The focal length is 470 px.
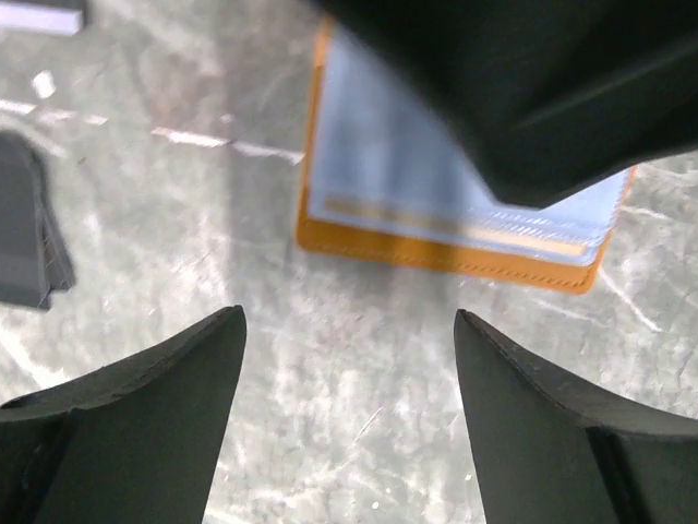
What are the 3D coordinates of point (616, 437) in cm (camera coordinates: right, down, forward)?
(3.1, 2.0, 5.2)

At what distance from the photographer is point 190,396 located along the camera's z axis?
105 mm

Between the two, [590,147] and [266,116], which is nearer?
[590,147]

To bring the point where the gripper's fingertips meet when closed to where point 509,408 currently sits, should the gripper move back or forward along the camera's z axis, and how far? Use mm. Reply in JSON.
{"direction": "back", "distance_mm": 59}

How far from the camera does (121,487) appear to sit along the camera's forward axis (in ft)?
0.252

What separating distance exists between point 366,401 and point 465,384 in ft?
0.226

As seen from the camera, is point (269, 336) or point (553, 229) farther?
point (269, 336)

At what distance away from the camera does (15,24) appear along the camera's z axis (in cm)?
14.7

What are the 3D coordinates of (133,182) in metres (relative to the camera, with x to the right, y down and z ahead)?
(-0.075, -0.028, 0.166)

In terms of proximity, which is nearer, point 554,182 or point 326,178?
point 554,182

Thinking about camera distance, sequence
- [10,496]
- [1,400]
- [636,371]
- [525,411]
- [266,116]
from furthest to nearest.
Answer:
[1,400] → [636,371] → [266,116] → [525,411] → [10,496]

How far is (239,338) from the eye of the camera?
0.476 ft

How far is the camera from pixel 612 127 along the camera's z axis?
70mm

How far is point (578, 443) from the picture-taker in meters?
0.061

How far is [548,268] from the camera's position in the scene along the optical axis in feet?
0.532

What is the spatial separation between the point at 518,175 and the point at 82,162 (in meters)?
0.148

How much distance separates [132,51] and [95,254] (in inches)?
2.92

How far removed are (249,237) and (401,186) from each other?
57mm

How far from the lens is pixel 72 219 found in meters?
0.174

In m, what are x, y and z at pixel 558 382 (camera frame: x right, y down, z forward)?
(0.040, 0.023, 0.087)

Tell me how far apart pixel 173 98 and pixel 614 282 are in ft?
0.533

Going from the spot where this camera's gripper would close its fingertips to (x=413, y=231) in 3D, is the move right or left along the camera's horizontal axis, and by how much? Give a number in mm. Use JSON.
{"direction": "right", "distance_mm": 23}

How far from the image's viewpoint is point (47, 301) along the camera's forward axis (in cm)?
18.7

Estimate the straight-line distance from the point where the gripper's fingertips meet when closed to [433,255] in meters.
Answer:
0.039

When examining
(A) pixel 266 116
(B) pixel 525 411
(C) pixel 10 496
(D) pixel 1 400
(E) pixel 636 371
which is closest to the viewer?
(C) pixel 10 496

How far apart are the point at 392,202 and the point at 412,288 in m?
0.034

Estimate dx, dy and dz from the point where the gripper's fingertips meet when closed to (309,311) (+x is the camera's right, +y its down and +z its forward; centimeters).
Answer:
(-1.5, 0.0, 2.9)
